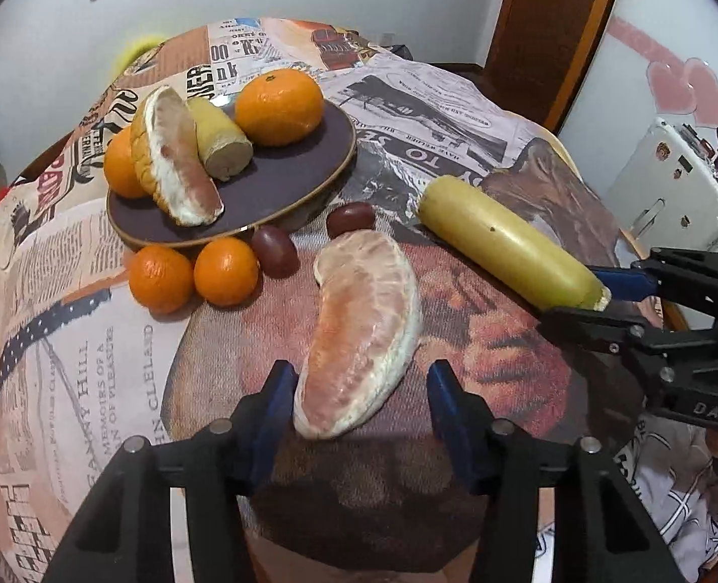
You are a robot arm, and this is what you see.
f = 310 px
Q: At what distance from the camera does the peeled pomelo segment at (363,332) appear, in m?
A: 0.118 m, roughly.
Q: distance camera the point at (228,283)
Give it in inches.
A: About 5.3 in.
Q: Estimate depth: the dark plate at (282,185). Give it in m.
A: Roughly 0.189 m from the viewpoint.
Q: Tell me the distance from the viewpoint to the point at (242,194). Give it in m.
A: The camera is 0.186 m from the point at (242,194).
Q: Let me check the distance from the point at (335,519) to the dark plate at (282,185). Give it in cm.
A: Estimated: 18.6 cm.
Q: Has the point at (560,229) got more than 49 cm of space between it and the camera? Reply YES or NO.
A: NO
